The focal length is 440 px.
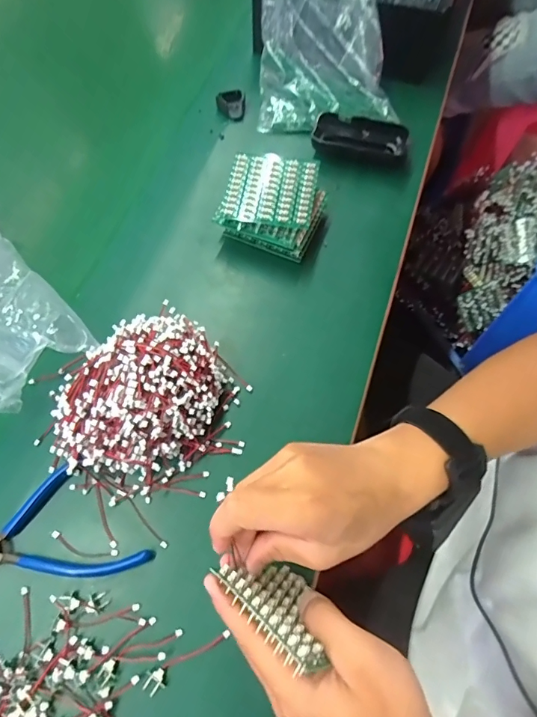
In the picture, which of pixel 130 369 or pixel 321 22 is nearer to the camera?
pixel 130 369

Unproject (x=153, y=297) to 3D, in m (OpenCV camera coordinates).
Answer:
(-0.124, -0.066, 0.474)

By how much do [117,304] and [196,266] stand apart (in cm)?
9.8

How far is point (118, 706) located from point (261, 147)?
0.557m

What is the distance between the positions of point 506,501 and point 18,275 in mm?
488

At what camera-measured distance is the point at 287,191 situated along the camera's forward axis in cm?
43.6

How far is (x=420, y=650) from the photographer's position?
1.450 feet

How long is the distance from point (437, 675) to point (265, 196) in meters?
0.501

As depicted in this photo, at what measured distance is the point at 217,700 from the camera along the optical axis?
0.312m

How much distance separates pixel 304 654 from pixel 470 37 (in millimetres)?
1114

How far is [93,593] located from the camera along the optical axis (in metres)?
0.338

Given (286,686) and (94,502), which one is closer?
(286,686)

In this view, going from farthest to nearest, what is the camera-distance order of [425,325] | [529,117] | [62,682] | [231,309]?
[529,117]
[425,325]
[231,309]
[62,682]

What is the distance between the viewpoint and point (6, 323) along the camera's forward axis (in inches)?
13.99

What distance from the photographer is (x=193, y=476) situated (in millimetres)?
373

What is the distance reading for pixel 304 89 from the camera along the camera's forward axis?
1.752 feet

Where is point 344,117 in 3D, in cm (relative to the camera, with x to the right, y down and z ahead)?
(9.2, -29.3, 53.4)

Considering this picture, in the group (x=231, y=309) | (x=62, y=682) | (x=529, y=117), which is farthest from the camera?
(x=529, y=117)

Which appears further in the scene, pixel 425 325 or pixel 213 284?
pixel 425 325

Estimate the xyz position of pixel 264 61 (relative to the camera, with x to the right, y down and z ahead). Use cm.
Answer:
(-0.5, -36.8, 54.5)

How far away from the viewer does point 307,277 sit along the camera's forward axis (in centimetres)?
46.6

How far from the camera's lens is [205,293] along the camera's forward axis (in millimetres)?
454

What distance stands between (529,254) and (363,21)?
52.1cm
